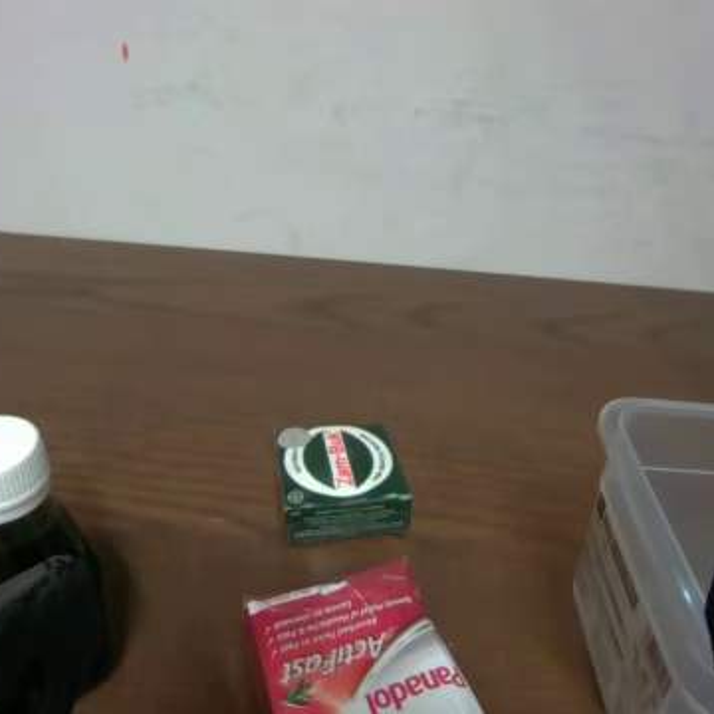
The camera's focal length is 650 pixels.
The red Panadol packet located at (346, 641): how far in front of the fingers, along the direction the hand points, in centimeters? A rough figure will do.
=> 9 centimeters
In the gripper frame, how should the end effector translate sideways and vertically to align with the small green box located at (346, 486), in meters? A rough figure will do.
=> left by 0.02 meters, then down by 0.13 meters
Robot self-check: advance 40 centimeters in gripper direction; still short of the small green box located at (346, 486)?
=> nope
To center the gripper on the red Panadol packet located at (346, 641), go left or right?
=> left
